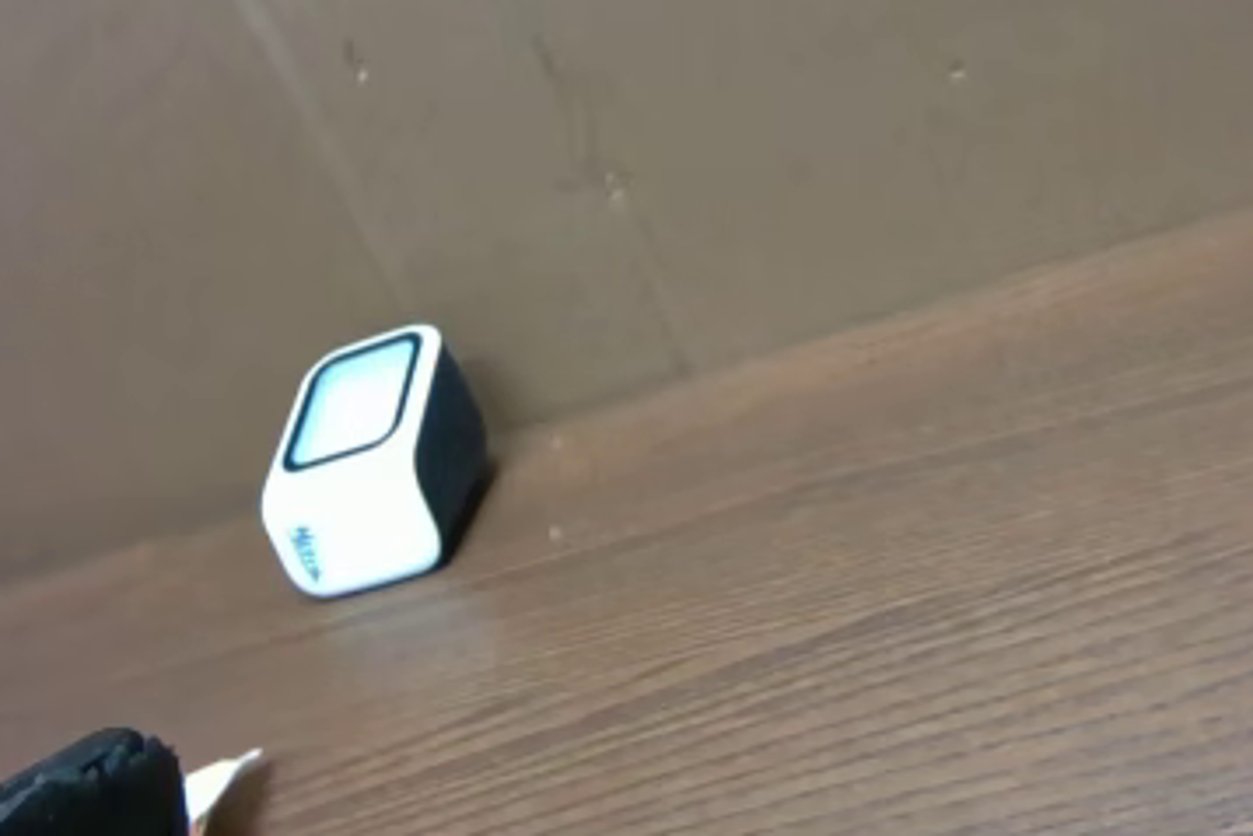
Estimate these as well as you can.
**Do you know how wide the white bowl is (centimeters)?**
White bowl not visible.

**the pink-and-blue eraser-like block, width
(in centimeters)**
No pink-and-blue eraser-like block visible.

**How wide is the scanner, for grasping purposes (centimeters)?**
12.0 centimeters.

